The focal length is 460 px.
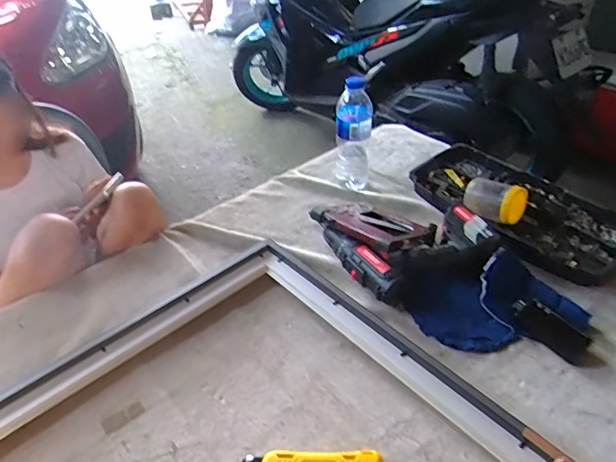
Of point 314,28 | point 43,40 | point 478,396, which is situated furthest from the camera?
point 314,28

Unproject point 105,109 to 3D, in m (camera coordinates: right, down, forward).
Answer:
(-0.827, -0.495, 1.839)

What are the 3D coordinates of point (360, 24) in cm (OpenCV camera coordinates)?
(24.3, -96.7, 220.0)

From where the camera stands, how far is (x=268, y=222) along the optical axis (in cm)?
83.4

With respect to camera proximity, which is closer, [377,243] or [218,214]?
[377,243]

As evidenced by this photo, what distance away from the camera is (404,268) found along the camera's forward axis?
2.277ft

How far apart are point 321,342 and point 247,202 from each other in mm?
341

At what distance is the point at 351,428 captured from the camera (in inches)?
21.33

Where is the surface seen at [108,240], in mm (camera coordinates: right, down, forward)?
(-349, 16, 787)

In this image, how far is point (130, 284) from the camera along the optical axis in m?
0.695

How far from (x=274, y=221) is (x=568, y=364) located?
487 mm

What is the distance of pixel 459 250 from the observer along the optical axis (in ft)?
2.286

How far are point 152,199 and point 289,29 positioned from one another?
1.743 metres

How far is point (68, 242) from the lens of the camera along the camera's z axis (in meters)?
0.706

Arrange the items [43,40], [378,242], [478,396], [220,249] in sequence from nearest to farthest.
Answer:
1. [478,396]
2. [378,242]
3. [220,249]
4. [43,40]

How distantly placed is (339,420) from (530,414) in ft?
0.716

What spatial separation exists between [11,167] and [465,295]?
847 mm

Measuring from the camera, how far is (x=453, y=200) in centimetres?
83.5

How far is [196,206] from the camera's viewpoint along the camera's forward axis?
213.8 cm

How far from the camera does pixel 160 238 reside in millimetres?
790

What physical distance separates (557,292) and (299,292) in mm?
361

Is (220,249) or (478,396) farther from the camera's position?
(220,249)

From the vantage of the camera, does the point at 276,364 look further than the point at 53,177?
No
